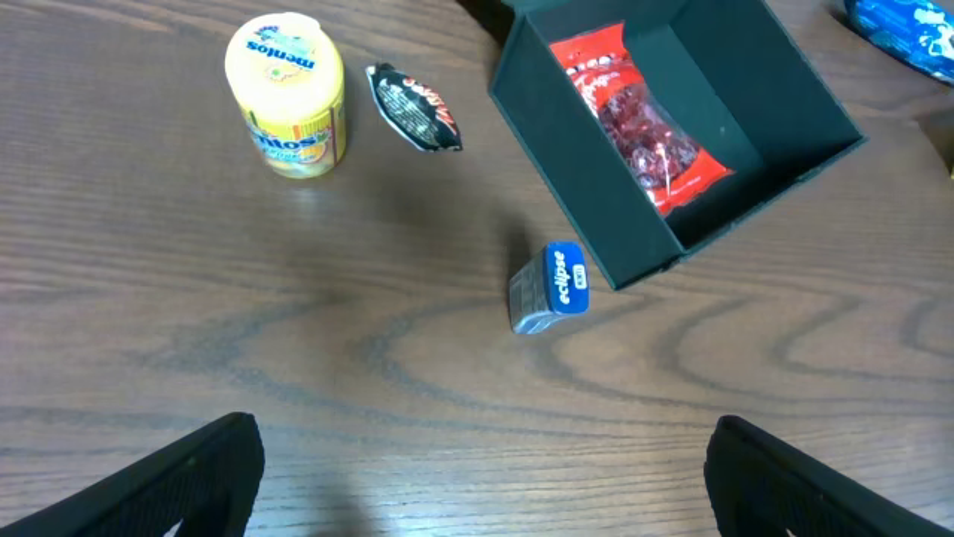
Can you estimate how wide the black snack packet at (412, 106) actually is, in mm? 36
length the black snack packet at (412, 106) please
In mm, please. 85
